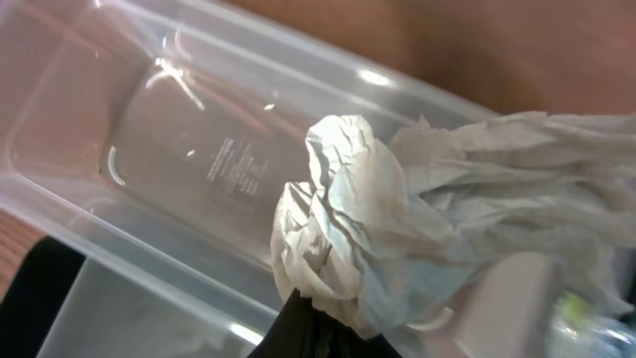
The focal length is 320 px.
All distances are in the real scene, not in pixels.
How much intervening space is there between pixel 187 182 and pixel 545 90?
0.912 feet

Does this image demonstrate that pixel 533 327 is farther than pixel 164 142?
No

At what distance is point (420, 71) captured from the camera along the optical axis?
0.813 ft

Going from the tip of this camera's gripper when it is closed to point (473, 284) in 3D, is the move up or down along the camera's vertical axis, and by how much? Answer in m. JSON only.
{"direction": "down", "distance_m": 0.039}

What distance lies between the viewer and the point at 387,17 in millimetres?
256

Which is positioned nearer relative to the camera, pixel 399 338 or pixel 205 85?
pixel 399 338

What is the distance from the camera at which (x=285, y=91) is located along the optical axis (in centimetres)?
24.5

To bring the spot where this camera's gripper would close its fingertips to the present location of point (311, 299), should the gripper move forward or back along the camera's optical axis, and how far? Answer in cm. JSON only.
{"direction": "back", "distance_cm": 1.8}

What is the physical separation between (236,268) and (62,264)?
0.126 metres

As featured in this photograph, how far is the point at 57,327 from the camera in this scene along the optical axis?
0.777ft

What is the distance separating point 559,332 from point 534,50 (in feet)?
0.662

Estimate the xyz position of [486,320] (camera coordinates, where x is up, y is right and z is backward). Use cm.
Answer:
(-9.5, 11.2, -21.6)

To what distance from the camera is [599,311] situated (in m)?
0.208

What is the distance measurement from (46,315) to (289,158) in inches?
8.31

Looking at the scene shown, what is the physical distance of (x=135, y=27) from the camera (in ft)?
0.730

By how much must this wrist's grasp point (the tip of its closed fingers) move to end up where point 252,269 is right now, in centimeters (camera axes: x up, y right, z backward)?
(-3.1, -4.8, -13.7)

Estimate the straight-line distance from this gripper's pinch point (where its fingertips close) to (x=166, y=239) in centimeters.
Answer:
18.2

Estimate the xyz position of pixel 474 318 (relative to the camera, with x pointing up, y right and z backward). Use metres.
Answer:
(-0.094, 0.104, -0.217)

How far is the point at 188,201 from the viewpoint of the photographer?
0.796 ft

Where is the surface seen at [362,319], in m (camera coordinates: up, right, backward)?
(-0.029, 0.009, -0.067)

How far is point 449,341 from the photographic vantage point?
0.716 ft

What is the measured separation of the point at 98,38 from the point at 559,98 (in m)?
0.327

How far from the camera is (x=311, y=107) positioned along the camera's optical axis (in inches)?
9.63

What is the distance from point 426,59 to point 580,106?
118 millimetres

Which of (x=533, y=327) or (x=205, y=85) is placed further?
(x=205, y=85)
